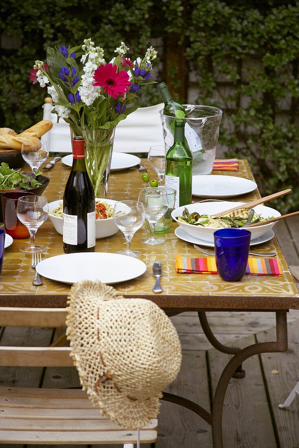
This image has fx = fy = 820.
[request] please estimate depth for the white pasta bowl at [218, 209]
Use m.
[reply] 2.50 m
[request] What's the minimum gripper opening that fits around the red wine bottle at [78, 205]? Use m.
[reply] 0.08 m
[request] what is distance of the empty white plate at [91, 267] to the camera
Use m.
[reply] 2.08 m
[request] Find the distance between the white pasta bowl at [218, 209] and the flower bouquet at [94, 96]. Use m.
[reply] 0.52 m
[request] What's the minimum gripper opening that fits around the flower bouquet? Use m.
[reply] 0.30 m
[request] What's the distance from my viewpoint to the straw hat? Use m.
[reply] 1.66 m
